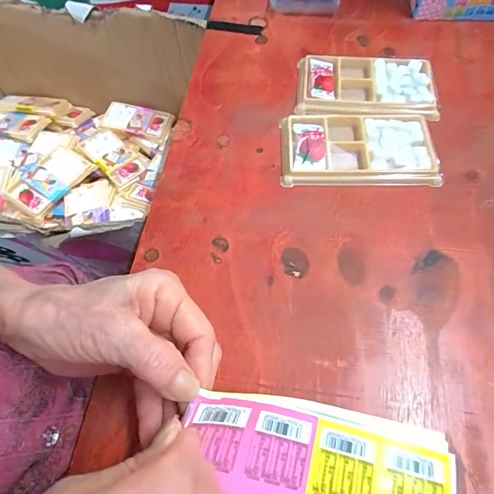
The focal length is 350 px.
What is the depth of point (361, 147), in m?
0.308
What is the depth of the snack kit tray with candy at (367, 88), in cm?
35.2
